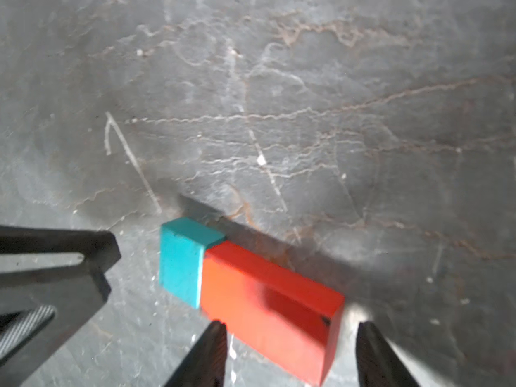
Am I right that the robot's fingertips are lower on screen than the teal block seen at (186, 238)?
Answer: Yes.
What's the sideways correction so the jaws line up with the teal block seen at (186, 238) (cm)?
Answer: I'd say 4.9 cm to the left.
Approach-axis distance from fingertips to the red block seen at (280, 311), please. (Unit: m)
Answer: Around 0.008 m to go.
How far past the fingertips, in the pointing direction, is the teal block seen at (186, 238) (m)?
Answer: 0.037 m ahead.
